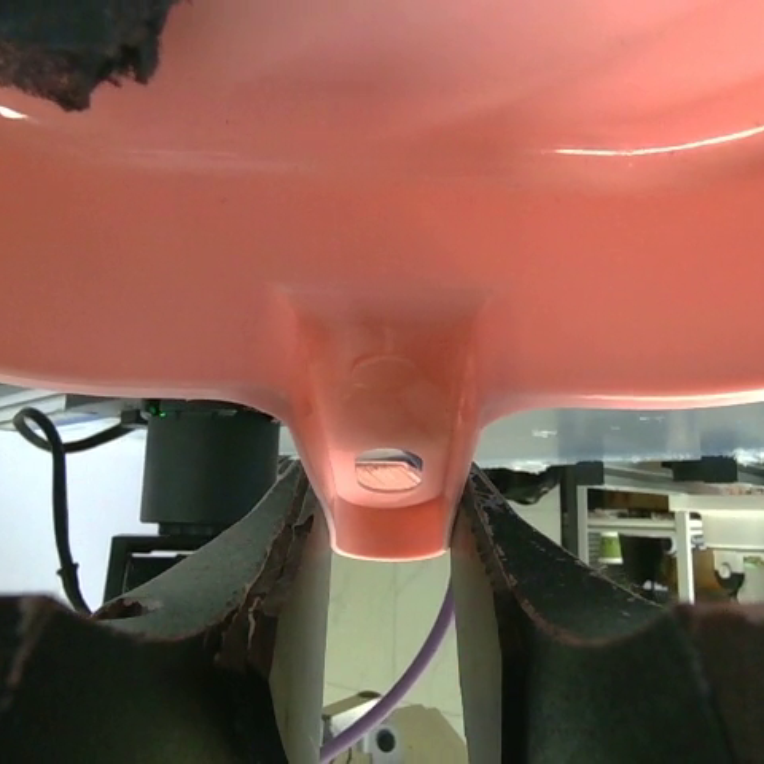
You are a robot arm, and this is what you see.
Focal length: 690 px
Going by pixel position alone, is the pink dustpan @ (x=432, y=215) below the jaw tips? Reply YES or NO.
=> NO.
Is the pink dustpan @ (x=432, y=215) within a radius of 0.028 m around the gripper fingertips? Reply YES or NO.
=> NO.
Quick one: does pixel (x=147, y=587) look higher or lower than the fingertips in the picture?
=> Lower.
